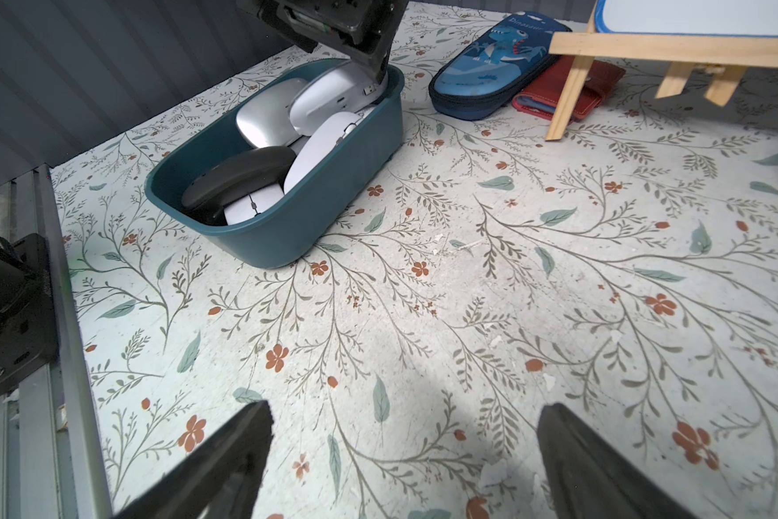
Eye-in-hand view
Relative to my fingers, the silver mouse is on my left.
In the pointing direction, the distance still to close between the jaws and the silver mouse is 251 millimeters.
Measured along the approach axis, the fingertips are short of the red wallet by 299 millimeters.
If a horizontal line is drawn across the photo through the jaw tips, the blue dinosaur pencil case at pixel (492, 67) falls above it.
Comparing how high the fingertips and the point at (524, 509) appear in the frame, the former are higher.
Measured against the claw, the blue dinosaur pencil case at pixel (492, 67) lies right.
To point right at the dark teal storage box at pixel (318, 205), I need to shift 76 millimeters left and 8 millimeters up.
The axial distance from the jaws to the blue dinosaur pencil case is 336 millimeters.
